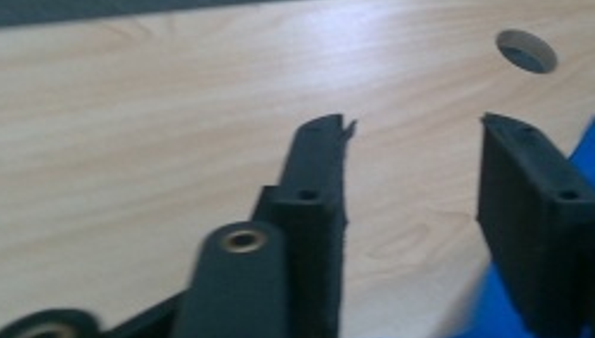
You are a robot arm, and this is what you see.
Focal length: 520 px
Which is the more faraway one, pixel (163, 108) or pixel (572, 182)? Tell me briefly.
Pixel (163, 108), by depth.
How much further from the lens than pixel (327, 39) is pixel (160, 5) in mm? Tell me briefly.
By about 892 millimeters.
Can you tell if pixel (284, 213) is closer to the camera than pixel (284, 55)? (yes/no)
Yes.
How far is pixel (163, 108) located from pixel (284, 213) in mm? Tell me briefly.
Around 215 millimeters.
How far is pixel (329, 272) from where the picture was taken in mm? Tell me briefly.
Close to 77 millimeters.
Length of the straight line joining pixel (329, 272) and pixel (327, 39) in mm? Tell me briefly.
Looks like 273 millimeters.
